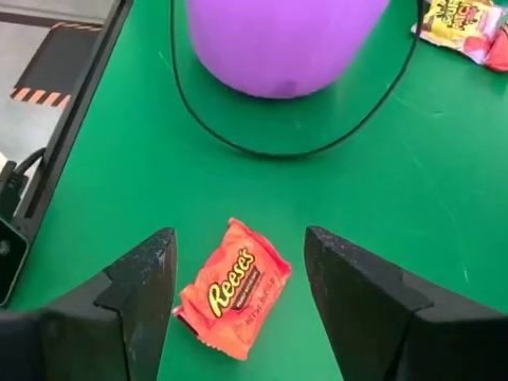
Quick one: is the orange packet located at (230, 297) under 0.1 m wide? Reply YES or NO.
YES
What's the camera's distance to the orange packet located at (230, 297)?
Approximately 0.199 m
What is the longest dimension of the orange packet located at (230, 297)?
Approximately 0.077 m
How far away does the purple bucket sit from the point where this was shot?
Approximately 0.237 m
